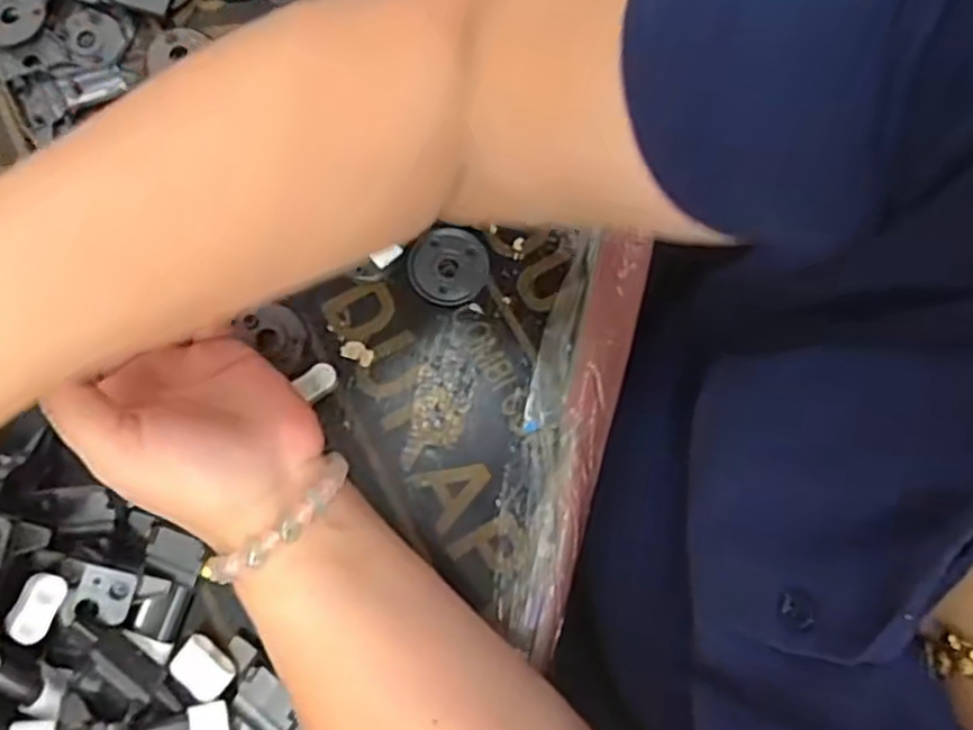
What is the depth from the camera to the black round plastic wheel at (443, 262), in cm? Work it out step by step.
Opposite edges: (406, 266), (490, 266)
Real size across the view ≈ 4.7 cm
Size in pixels = 490 − 406 = 84 px
Focal length ≈ 760 px
Depth = focal length × real size ÷ size in pixels = 760 × 4.7 ÷ 84 = 42.5 cm
